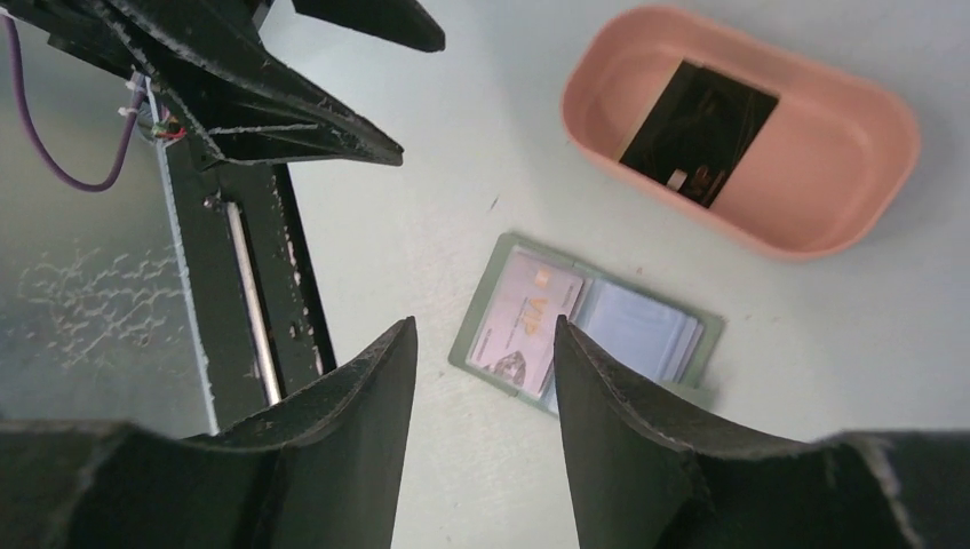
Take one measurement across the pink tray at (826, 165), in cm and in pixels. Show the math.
Real span ≈ 10.5 cm
Opposite edges: (694, 217), (778, 49)
Span in the image = √((778 - 694)² + (217 - 49)²) = 188 px
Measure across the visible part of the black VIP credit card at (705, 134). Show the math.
Real span ≈ 6.5 cm
Opposite edges: (656, 102), (741, 157)
Span in the image = √((741 - 656)² + (157 - 102)²) = 101 px
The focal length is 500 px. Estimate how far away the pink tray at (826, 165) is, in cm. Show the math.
Distance = focal length · real span / span in the image = 500 · 10.5 / 188 = 27.9 cm
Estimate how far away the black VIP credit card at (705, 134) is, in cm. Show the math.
Distance = focal length · real span / span in the image = 500 · 6.5 / 101 = 32.2 cm
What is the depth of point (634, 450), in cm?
7.1
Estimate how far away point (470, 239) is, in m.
0.373
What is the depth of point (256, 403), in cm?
42.0
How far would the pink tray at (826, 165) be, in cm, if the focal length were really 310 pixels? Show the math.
Distance = focal length · real span / span in the image = 310 · 10.5 / 188 = 17.3 cm
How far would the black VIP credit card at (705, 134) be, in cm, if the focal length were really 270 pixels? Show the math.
Distance = focal length · real span / span in the image = 270 · 6.5 / 101 = 17.4 cm
